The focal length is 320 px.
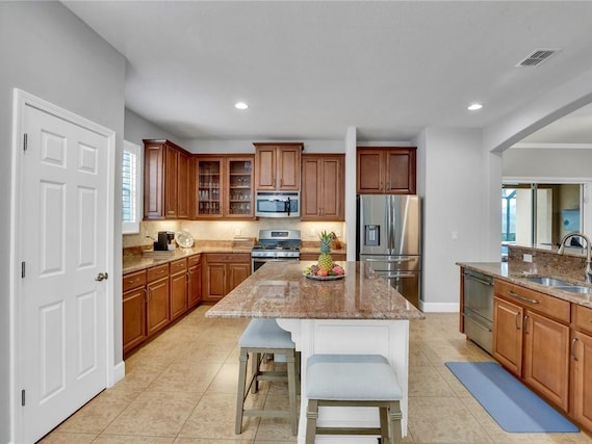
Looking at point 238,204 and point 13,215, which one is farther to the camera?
point 238,204

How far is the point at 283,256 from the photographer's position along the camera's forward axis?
480cm

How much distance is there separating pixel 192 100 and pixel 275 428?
10.9 ft

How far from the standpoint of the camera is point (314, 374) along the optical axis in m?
1.51

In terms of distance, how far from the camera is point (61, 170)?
2.11 meters

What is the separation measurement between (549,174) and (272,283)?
576 centimetres

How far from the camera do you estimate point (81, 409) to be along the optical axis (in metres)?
2.31

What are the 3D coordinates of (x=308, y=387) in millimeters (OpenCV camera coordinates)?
(58, 739, 1423)

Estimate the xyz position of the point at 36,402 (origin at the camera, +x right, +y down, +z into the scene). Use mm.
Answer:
(-1537, 1077, 1958)

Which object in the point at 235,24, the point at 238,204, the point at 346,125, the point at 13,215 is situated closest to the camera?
the point at 13,215

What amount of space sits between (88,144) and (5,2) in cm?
85

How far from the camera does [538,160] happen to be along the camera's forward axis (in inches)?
216

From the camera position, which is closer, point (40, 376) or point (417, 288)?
point (40, 376)

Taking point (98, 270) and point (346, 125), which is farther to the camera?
point (346, 125)

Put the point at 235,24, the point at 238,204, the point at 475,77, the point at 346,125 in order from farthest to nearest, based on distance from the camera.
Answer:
1. the point at 238,204
2. the point at 346,125
3. the point at 475,77
4. the point at 235,24

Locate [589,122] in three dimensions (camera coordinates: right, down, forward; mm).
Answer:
(4027, -1369, 4217)

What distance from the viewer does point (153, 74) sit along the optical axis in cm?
301

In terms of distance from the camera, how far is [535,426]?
2.06 m

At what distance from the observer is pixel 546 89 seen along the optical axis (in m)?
3.13

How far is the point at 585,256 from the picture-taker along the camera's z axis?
2.42m

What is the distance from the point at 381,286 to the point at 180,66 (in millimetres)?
2510

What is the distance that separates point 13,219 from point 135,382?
64.7 inches

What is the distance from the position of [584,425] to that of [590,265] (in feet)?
3.77
